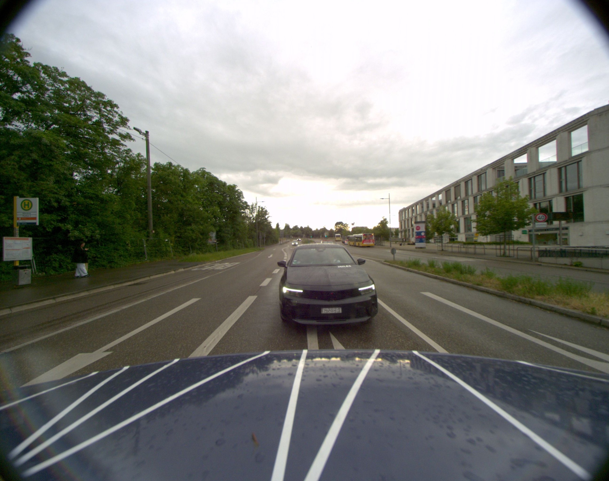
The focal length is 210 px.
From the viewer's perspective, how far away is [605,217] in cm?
2316

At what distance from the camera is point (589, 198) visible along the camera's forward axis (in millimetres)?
24177

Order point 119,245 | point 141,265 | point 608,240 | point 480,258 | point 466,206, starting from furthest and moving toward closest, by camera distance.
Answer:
1. point 466,206
2. point 608,240
3. point 480,258
4. point 141,265
5. point 119,245

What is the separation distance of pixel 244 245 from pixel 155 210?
23364mm

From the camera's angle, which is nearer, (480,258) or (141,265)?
(141,265)

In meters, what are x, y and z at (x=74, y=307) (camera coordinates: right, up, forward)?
(-6.89, -1.93, 6.37)

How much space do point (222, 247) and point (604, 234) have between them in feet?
152

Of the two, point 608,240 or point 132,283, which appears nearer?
point 132,283

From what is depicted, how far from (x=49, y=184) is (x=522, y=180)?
51284 mm

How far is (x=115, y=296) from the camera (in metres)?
7.65

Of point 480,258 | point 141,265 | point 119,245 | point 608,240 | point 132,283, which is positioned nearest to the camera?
point 132,283

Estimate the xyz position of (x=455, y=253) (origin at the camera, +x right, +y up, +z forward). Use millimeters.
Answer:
(16144, -1090, 23013)

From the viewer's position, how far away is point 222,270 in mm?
13746

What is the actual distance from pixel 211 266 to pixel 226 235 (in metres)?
18.0

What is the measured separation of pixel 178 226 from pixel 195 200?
5277 mm

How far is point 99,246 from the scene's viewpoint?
1383 cm

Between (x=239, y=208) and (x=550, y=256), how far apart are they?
38.0 meters

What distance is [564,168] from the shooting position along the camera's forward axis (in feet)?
88.6

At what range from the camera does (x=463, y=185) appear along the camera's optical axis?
47.8m

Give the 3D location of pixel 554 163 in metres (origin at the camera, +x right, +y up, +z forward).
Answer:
(33.00, 10.49, 28.40)

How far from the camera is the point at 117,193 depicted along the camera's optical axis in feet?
54.4

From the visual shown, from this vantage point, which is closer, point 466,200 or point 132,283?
point 132,283

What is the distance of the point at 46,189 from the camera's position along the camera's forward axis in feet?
32.7
